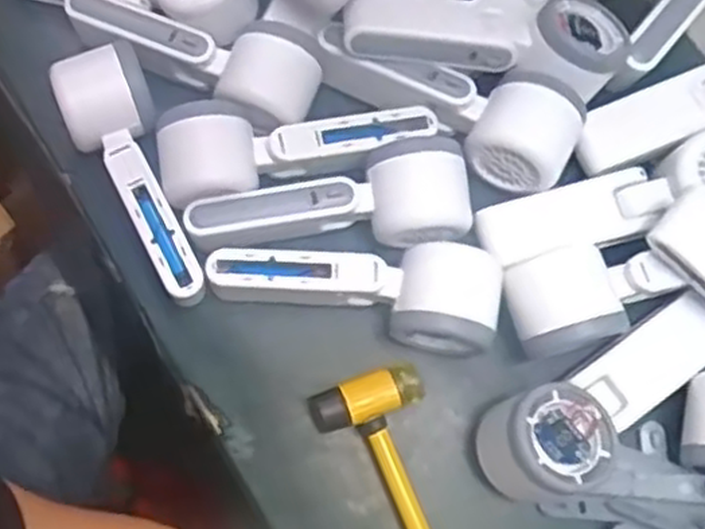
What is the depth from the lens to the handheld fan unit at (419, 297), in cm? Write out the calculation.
Opposite edges: (207, 279), (501, 303)
Actual size parallel to the image plane ≈ 17.4 cm
Size in pixels = √((501 - 207)² + (303 - 279)²) = 295 px
Focal length ≈ 830 px
Distance = focal length · actual size / size in pixels = 830 · 17.4 / 295 = 49.0 cm
